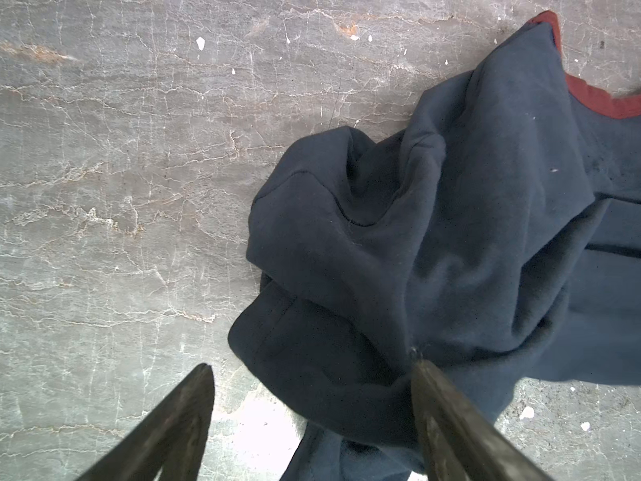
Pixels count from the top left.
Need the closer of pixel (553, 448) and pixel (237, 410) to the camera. pixel (237, 410)
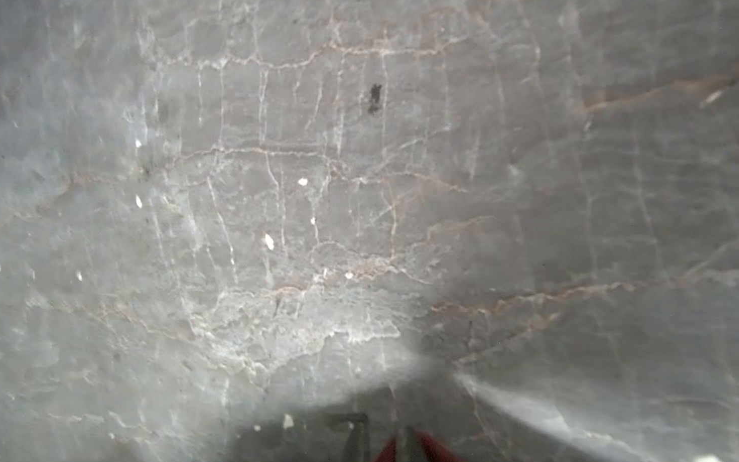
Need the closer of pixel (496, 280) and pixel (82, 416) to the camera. pixel (496, 280)
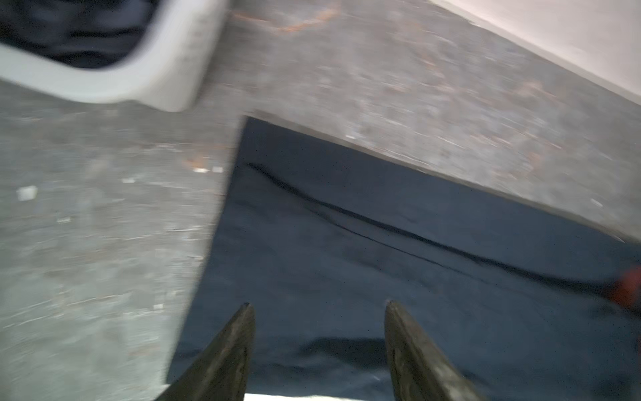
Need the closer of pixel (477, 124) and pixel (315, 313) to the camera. pixel (315, 313)
